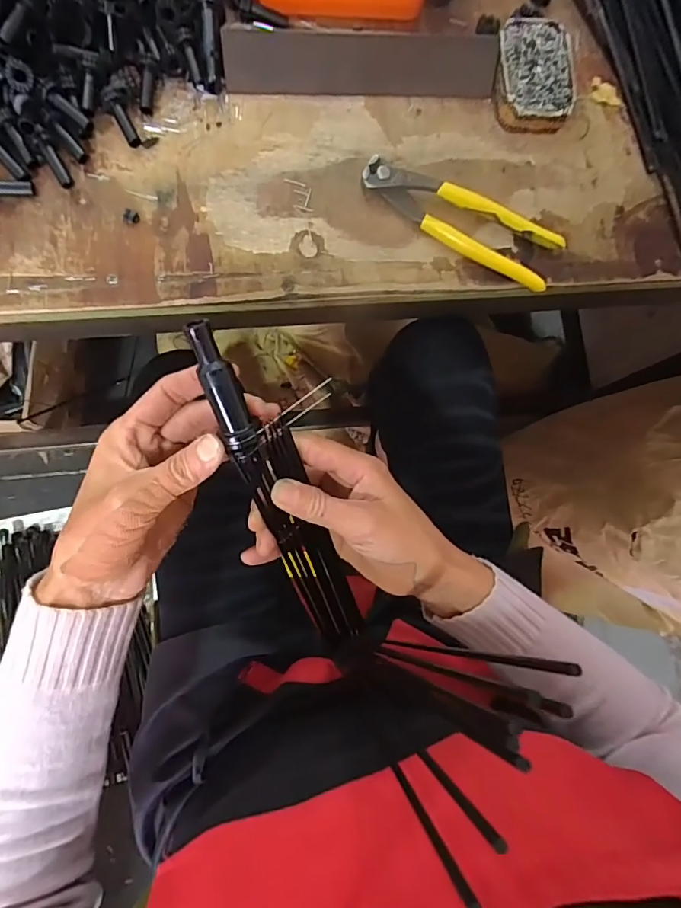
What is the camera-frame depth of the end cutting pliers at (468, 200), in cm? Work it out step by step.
Edges: (374, 155), (562, 249)
Actual size parallel to the image plane ≈ 16.8 cm
Size in pixels = sqrt((562 - 374)^2 + (249 - 155)^2) = 210 px
Focal length ≈ 470 px
Depth = focal length * actual size / size in pixels = 470 * 16.8 / 210 = 37.6 cm
